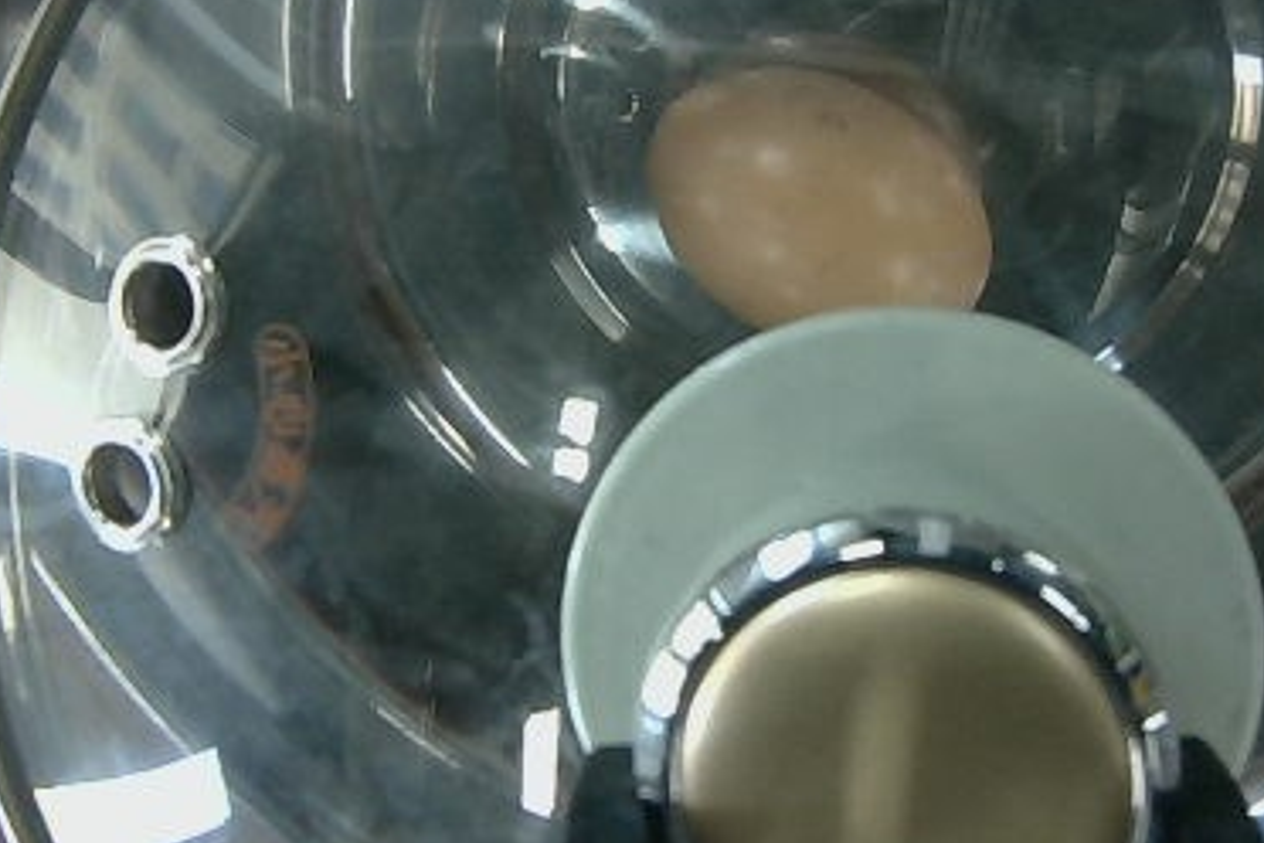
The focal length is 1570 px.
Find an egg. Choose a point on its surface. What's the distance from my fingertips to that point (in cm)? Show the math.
Where the fingertips would meet: pixel (894, 832), depth ≈ 16.0 cm
Egg: pixel (810, 192), depth ≈ 25.7 cm
Ahead = object depth − fingertip depth = 25.7 − 16.0 = 9.7 cm
Right of the fingertips ≈ -0.7 cm
Down from the fingertips ≈ -6.8 cm
Total distance = √(ahead² + right² + down²) = √(9.7² + (-0.7)² + (-6.8)²) = 11.9 cm
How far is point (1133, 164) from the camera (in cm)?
28.3
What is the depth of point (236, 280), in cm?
22.7
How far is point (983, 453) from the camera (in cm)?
15.4
